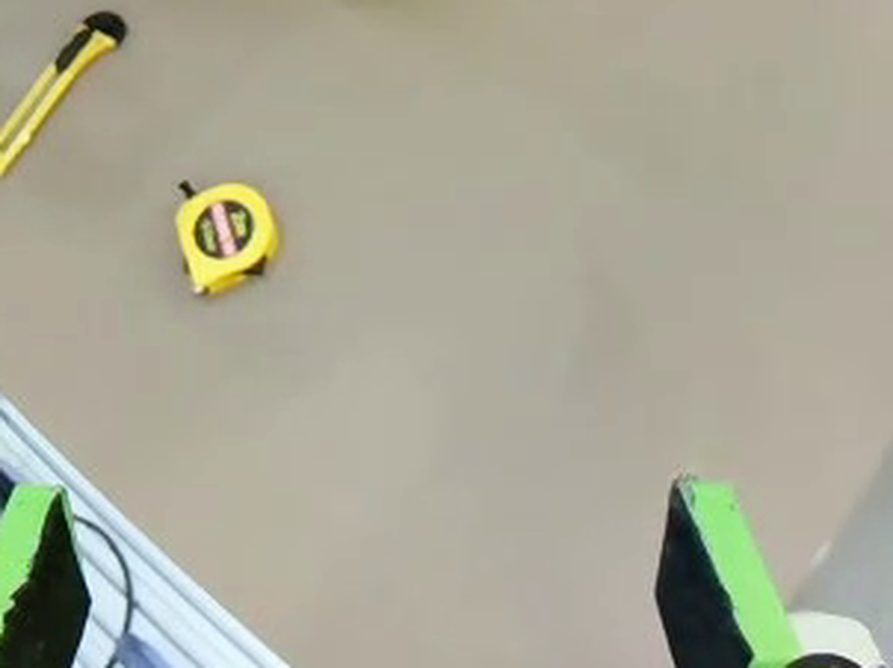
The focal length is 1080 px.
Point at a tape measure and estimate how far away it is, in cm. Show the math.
Location: (226, 223)
Edges: (226, 184), (226, 288)
Apparent span = 288 − 184 = 104 px
True span ≈ 6.4 cm
Depth = focal length × true span ÷ apparent span = 1080 × 6.4 ÷ 104 = 66.5 cm
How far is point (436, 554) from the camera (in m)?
0.56
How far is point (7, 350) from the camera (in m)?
0.67
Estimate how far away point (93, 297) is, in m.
0.67
